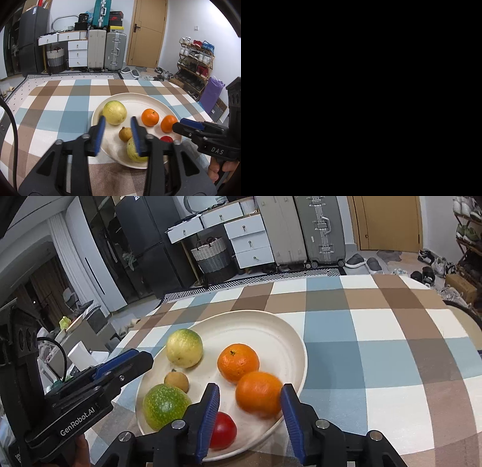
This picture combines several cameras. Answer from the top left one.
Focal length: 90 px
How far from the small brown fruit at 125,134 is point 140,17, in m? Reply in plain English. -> Straight-line distance, point 140,17 to the small brown fruit at 125,134: 2.9 meters.
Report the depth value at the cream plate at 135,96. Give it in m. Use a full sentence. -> Looking through the camera, the cream plate at 135,96 is about 0.3 meters away.
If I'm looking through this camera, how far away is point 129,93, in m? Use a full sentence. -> Judging by eye, point 129,93 is 0.3 meters from the camera.
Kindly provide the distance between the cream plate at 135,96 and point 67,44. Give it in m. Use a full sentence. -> The cream plate at 135,96 and point 67,44 are 2.0 meters apart.
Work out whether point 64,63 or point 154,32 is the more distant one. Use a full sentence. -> Comparing how far point 64,63 and point 154,32 are from the camera, the farther is point 154,32.
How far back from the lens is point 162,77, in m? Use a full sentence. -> The picture puts point 162,77 at a depth of 2.1 meters.
